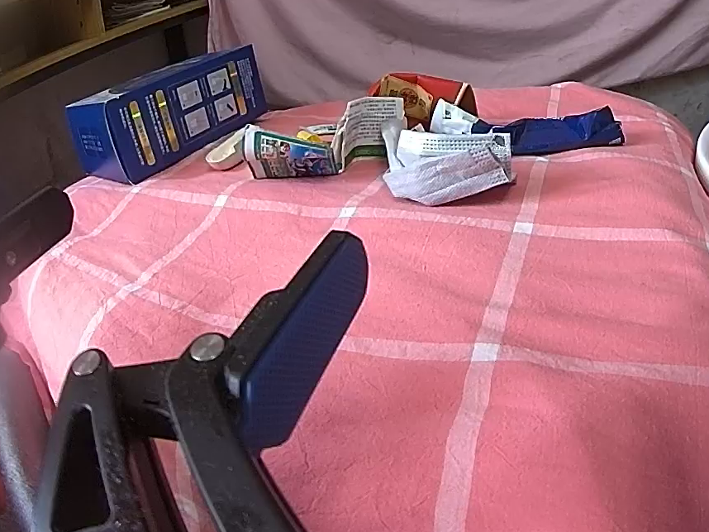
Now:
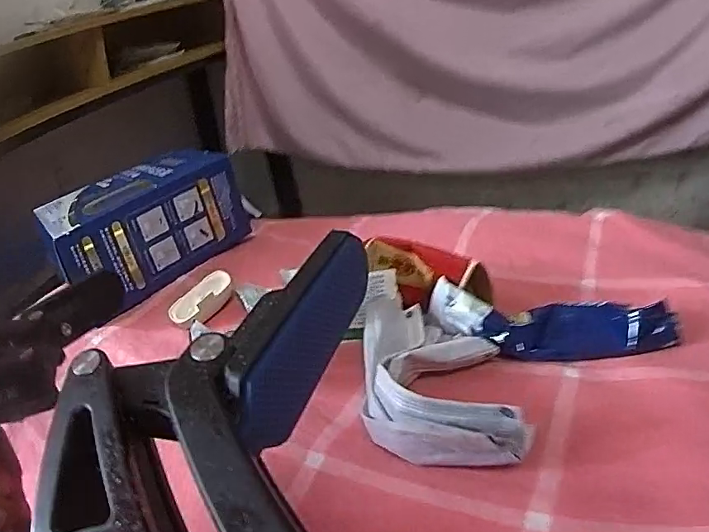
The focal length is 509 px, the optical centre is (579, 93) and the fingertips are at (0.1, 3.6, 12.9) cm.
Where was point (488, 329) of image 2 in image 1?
[476, 131]
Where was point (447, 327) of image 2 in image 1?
[445, 137]
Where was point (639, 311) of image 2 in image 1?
[591, 115]
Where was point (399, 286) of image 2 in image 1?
[406, 114]
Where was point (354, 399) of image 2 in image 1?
[375, 182]
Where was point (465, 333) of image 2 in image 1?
[459, 139]
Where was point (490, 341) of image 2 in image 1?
[479, 139]
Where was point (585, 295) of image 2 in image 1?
[549, 116]
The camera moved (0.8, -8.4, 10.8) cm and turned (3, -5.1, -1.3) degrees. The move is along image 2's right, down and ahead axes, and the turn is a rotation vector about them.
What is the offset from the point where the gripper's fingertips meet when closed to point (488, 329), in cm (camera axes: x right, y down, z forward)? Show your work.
In image 1: (476, 131)
Lens distortion: too large to triangulate
Depth by eye ≈ 25.5 cm
Right of the camera ≈ -5.0 cm
Down from the camera ≈ 13.0 cm
From the fingertips = (right, down, depth) - fingertips = (-5.0, 13.0, 25.5) - (0.1, 3.6, 12.9) = (-5.1, 9.4, 12.6) cm
Between the fingers? no
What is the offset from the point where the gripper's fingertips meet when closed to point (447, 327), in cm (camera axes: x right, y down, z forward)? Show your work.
In image 1: (445, 137)
Lens distortion: too large to triangulate
Depth by eye ≈ 26.2 cm
Right of the camera ≈ -7.5 cm
Down from the camera ≈ 13.4 cm
From the fingertips = (right, down, depth) - fingertips = (-7.5, 13.4, 26.2) - (0.1, 3.6, 12.9) = (-7.6, 9.8, 13.3) cm
Between the fingers? no
